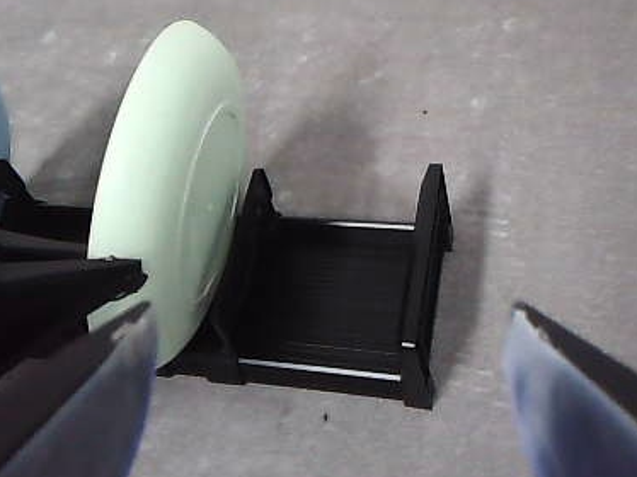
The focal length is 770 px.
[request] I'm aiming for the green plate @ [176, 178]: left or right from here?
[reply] The lateral correction needed for the green plate @ [176, 178] is to the left.
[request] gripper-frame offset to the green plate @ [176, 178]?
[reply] Using the gripper's own axes, the move from the fingertips to the green plate @ [176, 178] is 7.3 cm to the left, 6.0 cm down and 22.0 cm forward.
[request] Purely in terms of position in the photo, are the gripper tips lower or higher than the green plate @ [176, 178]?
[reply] The gripper tips are lower in the photo.
